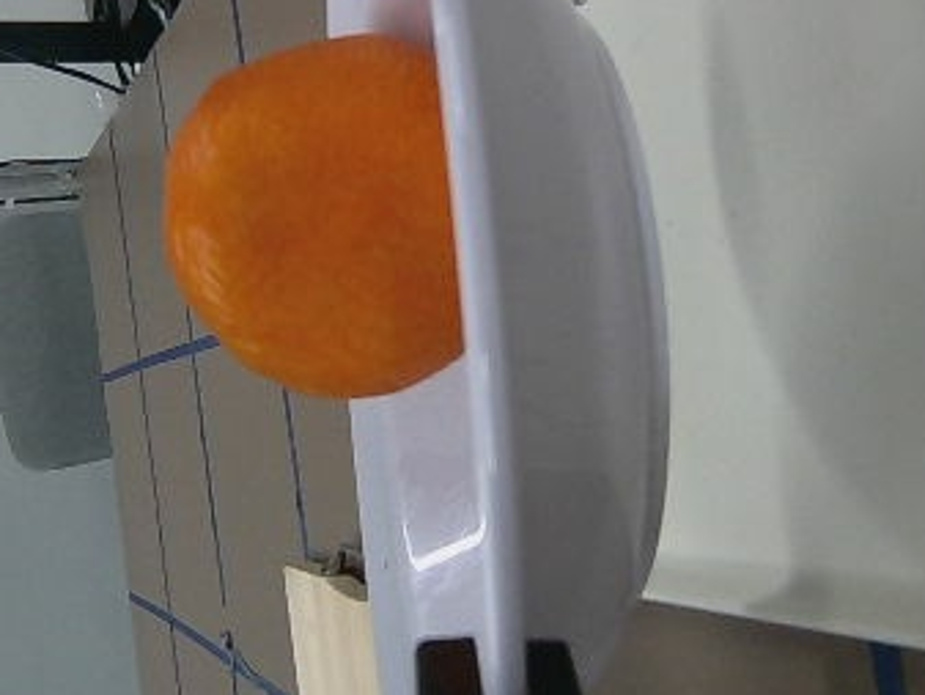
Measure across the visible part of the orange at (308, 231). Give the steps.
True size ≈ 5.2 cm
Edges: (292, 50), (323, 394)
Size in pixels = √((323 - 292)² + (394 - 50)²) = 345 px
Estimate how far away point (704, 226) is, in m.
0.348
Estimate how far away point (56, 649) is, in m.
2.331
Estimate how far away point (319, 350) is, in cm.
17.5
